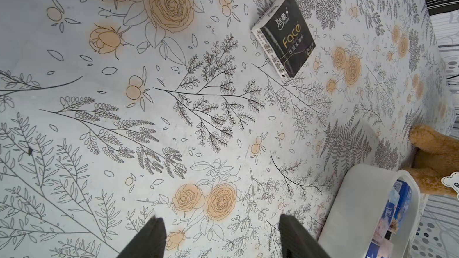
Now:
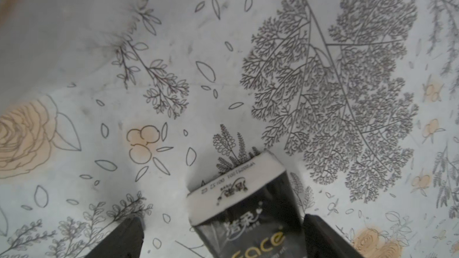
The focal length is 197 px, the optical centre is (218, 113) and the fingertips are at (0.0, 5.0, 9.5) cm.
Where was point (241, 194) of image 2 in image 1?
[277, 8]
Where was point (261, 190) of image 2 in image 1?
[284, 2]
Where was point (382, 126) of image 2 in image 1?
out of view
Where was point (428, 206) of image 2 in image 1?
[363, 28]
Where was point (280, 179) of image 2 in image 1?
out of view
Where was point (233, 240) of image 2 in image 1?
[281, 29]
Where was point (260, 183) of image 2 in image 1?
[282, 0]
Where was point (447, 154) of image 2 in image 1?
out of view
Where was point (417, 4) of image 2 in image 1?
out of view
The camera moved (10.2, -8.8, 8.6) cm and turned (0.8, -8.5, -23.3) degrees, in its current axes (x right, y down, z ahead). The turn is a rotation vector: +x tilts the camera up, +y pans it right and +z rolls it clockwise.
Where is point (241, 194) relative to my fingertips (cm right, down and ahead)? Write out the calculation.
Match in image 1: (277, 8)
Lens distortion: small, but non-square pixels can throw off triangulation
Depth ~ 8.4 cm
Right of the camera ~ 1.0 cm
Down from the camera ~ 3.3 cm
From the fingertips = (right, down, depth) - fingertips = (1.0, 3.3, 8.4) - (0.0, 5.0, 9.5) = (1.0, -1.7, -1.1) cm
Would the fingertips close on that exact spot? no
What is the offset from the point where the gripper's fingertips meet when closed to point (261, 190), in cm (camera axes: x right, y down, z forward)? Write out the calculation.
Match in image 1: (284, 2)
Lens distortion: small, but non-square pixels can throw off triangulation
Depth ~ 8.4 cm
Right of the camera ~ 1.8 cm
Down from the camera ~ 3.1 cm
From the fingertips = (right, down, depth) - fingertips = (1.8, 3.1, 8.4) - (0.0, 5.0, 9.5) = (1.8, -1.9, -1.1) cm
Would the fingertips close on that exact spot? no
